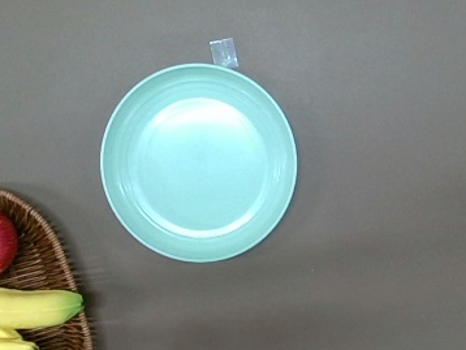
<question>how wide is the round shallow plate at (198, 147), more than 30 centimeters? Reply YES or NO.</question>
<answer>NO</answer>
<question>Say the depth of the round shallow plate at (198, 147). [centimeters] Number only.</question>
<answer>51.9</answer>
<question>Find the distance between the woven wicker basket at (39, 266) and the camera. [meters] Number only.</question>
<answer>0.540</answer>
